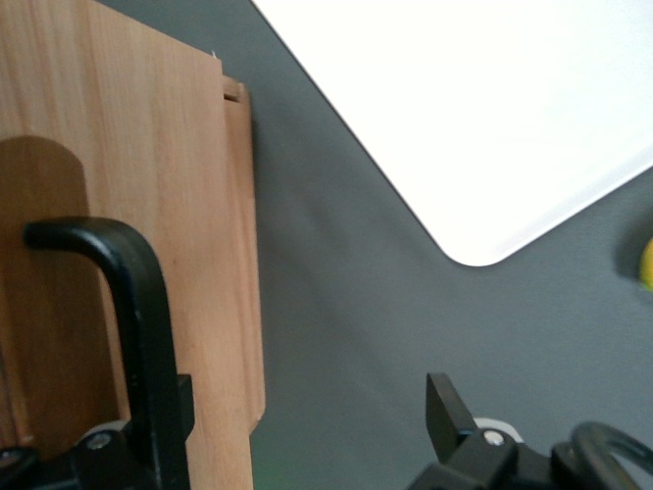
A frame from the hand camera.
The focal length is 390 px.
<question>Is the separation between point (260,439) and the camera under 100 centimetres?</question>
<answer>yes</answer>
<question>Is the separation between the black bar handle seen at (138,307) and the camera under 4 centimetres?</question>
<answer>no</answer>
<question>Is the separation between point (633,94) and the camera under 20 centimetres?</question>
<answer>no</answer>
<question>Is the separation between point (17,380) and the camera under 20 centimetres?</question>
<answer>yes</answer>
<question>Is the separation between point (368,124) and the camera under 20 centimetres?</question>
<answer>no</answer>
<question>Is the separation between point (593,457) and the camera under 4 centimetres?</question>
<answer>no</answer>
